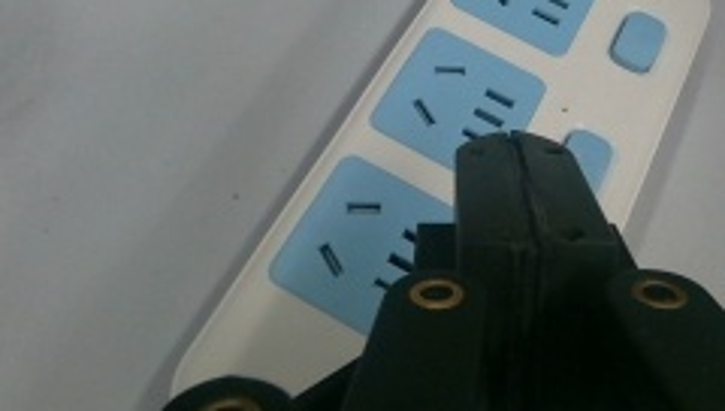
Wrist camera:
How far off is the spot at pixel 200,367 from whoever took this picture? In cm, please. around 14.0 cm
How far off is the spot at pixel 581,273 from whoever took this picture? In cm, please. around 7.8 cm
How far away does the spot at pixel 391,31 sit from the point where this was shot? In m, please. around 0.201 m
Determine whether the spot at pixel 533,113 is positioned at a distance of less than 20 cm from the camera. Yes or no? yes
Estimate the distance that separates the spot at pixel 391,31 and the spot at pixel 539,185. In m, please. around 0.121 m
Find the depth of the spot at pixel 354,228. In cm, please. around 14.8 cm
